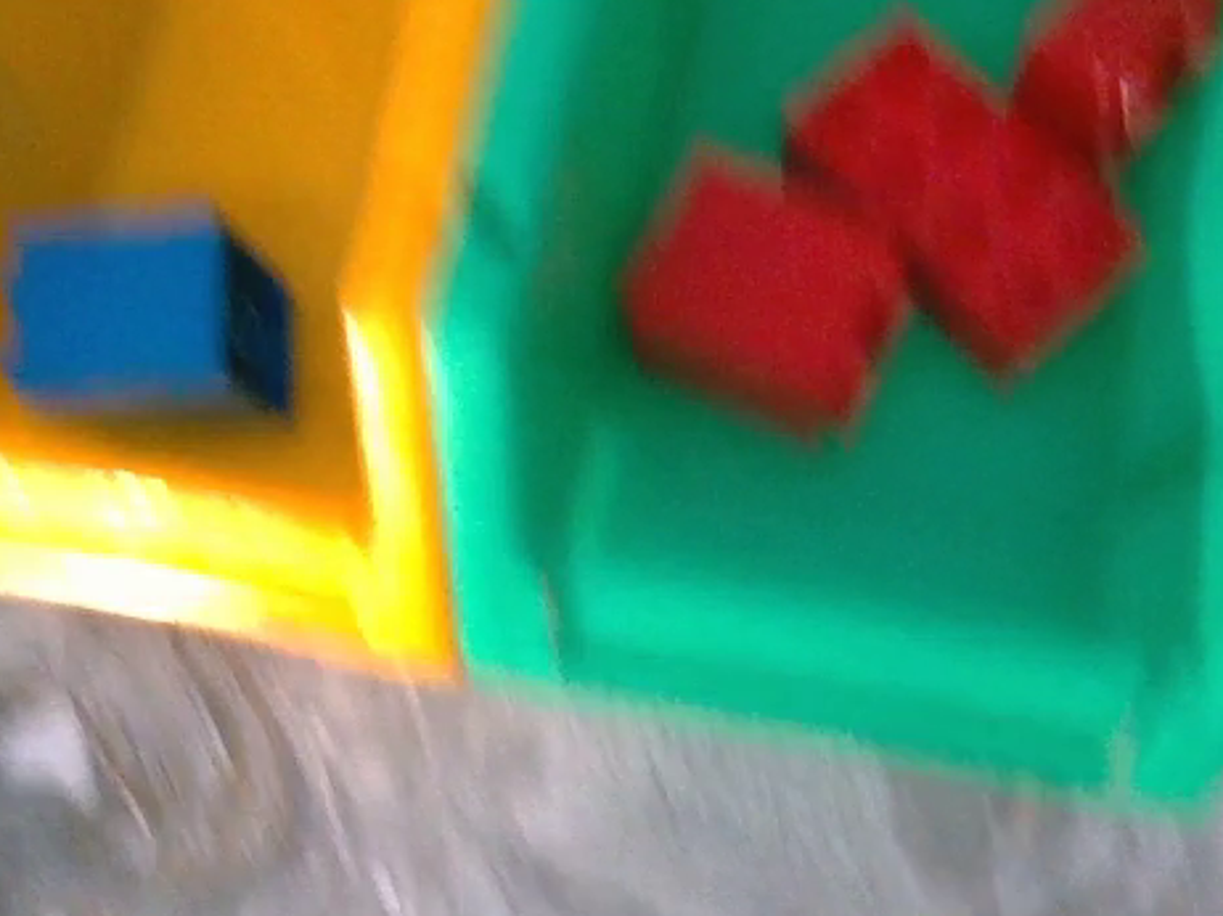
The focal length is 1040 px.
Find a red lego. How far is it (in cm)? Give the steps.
Location: (761, 292)
Edges: (653, 238), (881, 349)
Apparent size = sqrt((881 - 653)**2 + (349 - 238)**2) = 254 px
Actual size ~ 4.4 cm
Depth = focal length * actual size / apparent size = 1040 * 4.4 / 254 = 18.0 cm
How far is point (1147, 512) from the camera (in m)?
0.179
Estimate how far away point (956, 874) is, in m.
0.190
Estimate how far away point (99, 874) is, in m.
0.205
